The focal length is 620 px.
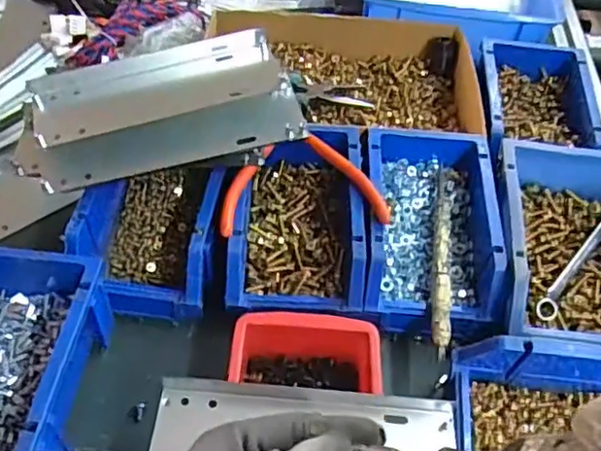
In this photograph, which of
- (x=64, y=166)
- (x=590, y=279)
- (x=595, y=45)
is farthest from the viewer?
(x=595, y=45)

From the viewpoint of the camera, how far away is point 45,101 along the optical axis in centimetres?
45.0

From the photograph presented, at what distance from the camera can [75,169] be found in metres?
0.43

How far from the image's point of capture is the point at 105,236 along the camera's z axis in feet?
1.60

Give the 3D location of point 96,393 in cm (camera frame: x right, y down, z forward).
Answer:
(-14.5, 11.9, 43.8)

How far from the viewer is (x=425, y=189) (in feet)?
1.73

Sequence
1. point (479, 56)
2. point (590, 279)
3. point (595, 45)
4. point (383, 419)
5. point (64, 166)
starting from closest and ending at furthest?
1. point (383, 419)
2. point (64, 166)
3. point (590, 279)
4. point (479, 56)
5. point (595, 45)

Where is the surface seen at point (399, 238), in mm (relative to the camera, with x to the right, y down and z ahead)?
(80, 11, 501)

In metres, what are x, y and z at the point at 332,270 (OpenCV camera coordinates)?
(0.024, 0.035, 0.472)

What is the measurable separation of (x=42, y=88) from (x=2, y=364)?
0.647 feet

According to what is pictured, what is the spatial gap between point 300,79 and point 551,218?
27.1 cm

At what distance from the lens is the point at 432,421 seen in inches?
15.01

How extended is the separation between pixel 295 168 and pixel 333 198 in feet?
0.15

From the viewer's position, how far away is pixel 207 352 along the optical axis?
46.8 centimetres

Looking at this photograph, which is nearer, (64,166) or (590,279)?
(64,166)

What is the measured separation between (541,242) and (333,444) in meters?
0.30

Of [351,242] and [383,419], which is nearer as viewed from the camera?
[383,419]

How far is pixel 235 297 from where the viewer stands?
1.456 ft

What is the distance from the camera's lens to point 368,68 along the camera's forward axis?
66.2 cm

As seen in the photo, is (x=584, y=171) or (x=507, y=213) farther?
(x=584, y=171)

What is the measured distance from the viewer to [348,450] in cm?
29.1

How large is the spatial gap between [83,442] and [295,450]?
19.2 cm

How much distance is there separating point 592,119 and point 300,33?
30.0cm
